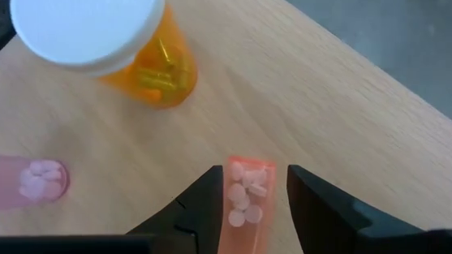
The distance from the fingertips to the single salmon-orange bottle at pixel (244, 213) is 2.1 cm.
